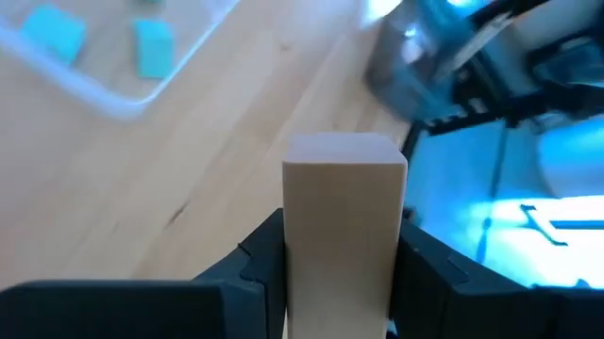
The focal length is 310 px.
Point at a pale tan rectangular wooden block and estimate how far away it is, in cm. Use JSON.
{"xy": [344, 168], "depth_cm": 7.6}
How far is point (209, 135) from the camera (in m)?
0.33
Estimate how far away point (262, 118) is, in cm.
36.9
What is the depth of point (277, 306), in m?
0.08
